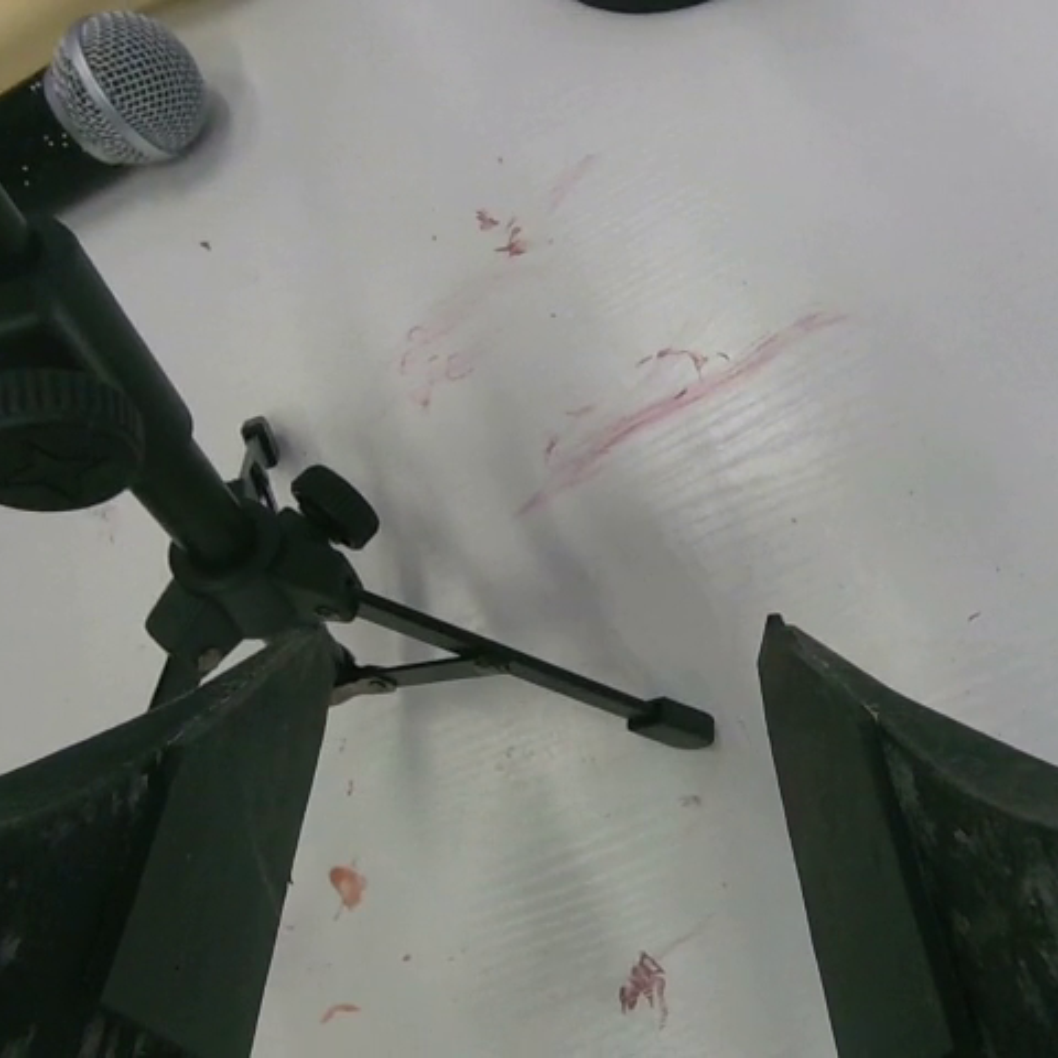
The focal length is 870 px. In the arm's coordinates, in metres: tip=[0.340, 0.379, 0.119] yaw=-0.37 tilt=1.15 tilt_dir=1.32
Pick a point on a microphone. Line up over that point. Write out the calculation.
Microphone: pixel (120, 98)
Where the gripper would land: (645, 692)
Gap right in the picture ≈ -0.175 m
Gap up in the picture ≈ 0.210 m
Picture right, in the arm's axes = (cos(yaw), sin(yaw)) = (cos(-0.37), sin(-0.37)) = (0.932, -0.362)
Picture up, in the arm's axes = (-sin(yaw), cos(yaw)) = (0.362, 0.932)
Move = gap right × picture right + gap up × picture up = -0.175 × (0.932, -0.362) + 0.210 × (0.362, 0.932) = (-0.087, 0.259) m
Goal = tip + move = (0.340, 0.379) + (-0.087, 0.259) = (0.253, 0.638) m
Length of the move = √((-0.087)² + 0.259²) = 0.273 m
Already lined up (within 0.02 m)? 0.273 ≥ 0.02, so no
